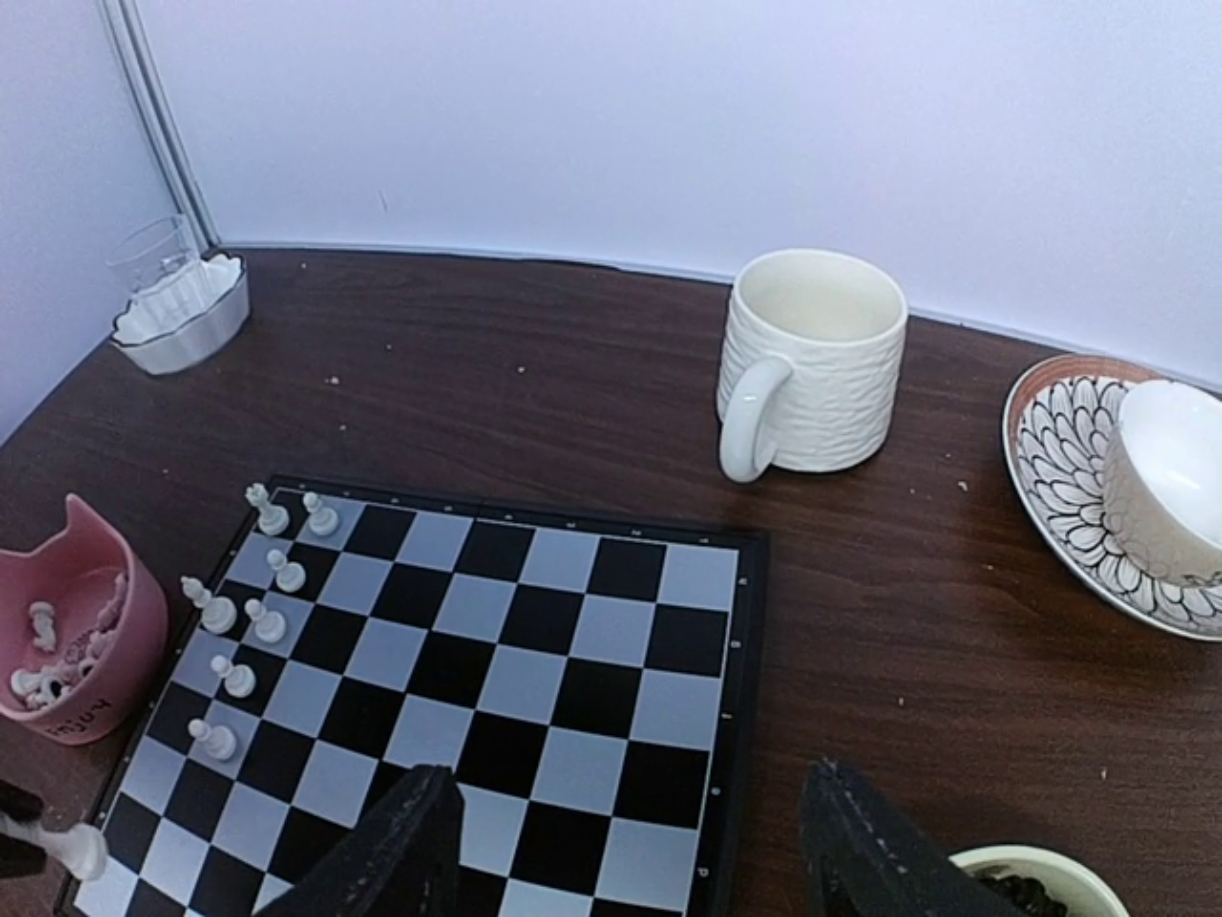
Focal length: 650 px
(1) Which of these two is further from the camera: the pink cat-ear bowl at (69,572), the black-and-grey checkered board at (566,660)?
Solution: the pink cat-ear bowl
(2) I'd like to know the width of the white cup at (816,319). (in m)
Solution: 0.090 m
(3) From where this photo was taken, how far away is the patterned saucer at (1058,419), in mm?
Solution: 332 mm
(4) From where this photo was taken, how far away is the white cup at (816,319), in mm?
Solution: 349 mm
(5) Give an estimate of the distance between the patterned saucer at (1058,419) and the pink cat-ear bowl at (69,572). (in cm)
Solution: 61.8 cm
